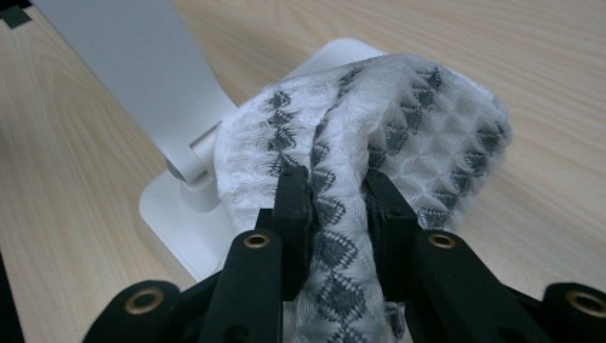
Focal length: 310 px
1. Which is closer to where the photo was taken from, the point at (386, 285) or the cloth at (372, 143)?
the point at (386, 285)
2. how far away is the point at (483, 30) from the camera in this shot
9.0 inches
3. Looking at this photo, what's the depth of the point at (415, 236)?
2.9 inches
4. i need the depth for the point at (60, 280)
6.0 inches
